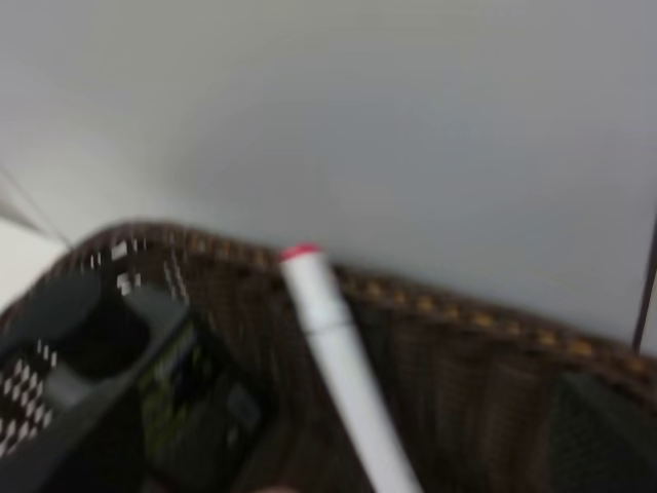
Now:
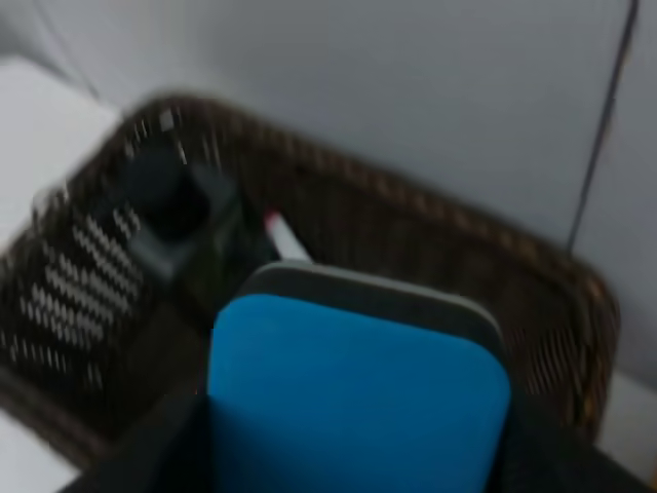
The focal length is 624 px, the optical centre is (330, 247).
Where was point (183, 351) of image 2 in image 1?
out of view
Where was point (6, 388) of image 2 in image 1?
out of view
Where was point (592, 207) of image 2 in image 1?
out of view
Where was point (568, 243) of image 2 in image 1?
out of view
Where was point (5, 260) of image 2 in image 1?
out of view
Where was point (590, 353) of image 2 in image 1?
out of view
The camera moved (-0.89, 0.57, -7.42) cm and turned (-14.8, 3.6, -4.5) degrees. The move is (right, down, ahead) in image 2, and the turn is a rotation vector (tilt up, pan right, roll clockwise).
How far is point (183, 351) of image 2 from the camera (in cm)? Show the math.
Same point in image 1: out of view, so can't triangulate
Estimated depth: about 39.8 cm
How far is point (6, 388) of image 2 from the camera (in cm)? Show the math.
Same point in image 1: out of view, so can't triangulate
Estimated depth: about 30.3 cm
